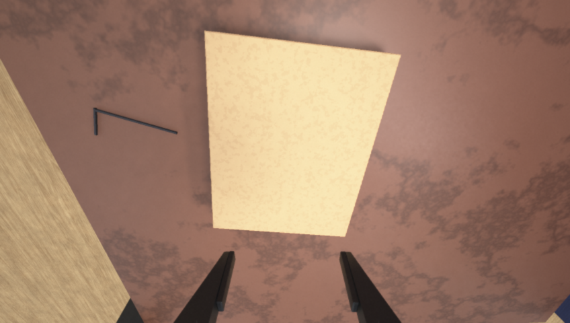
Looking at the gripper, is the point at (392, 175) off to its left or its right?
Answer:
right
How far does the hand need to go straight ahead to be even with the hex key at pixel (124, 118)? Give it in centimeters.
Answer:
15.2 cm
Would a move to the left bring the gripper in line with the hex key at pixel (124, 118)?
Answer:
yes
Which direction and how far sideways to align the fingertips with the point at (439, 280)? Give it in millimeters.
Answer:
right by 241 mm
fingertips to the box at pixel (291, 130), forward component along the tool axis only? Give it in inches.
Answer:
4.9 in
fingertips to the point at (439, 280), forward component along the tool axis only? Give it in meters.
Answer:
0.166 m
